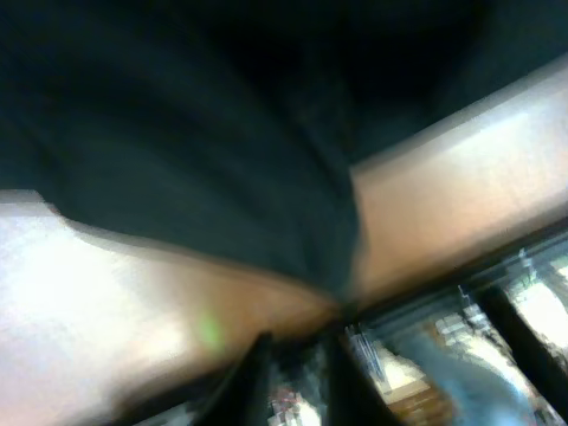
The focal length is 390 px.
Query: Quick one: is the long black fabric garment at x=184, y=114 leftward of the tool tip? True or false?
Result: True.
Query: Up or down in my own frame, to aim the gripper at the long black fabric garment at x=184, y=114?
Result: Up.
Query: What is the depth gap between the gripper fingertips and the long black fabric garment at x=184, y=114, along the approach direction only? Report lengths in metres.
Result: 0.09 metres.
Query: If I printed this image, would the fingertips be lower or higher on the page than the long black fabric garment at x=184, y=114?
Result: Lower.
